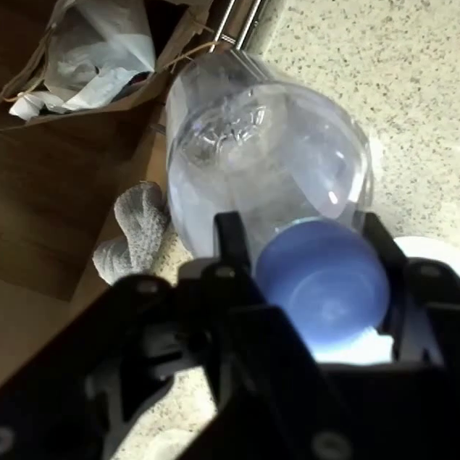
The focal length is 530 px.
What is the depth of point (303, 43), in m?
0.454
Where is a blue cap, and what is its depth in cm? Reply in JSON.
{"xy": [321, 277], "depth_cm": 13.5}
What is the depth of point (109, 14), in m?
0.854
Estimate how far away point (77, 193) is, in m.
1.276
